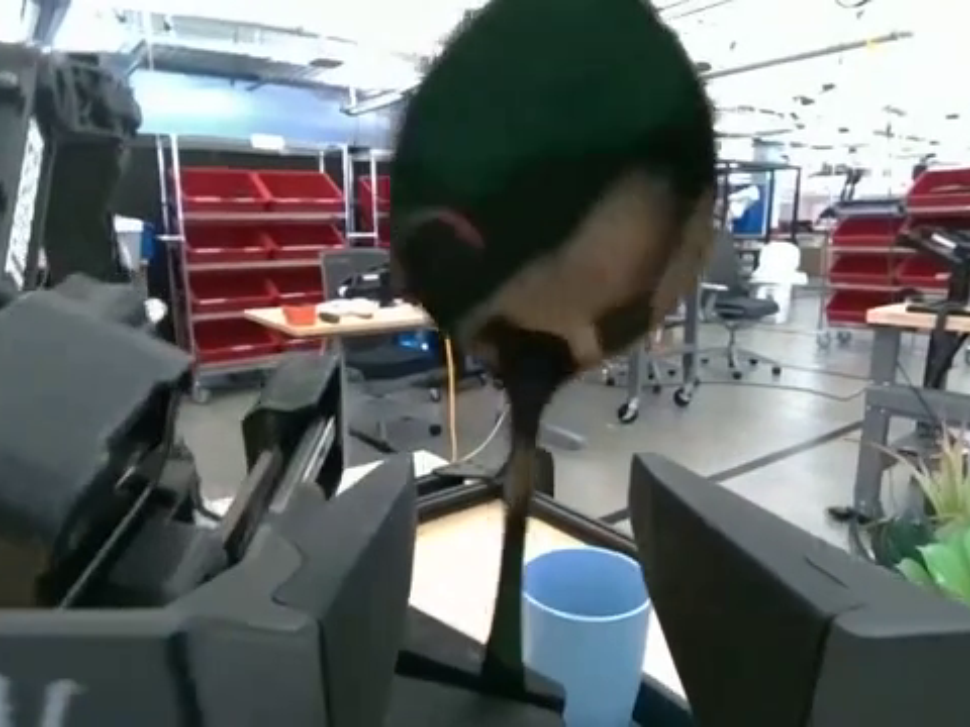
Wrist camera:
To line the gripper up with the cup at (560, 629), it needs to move 43 millimeters right.
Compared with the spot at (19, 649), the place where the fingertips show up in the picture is higher.
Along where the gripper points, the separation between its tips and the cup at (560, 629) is 175 millimeters.
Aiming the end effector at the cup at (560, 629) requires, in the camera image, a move down.
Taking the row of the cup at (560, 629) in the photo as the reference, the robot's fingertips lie above it.
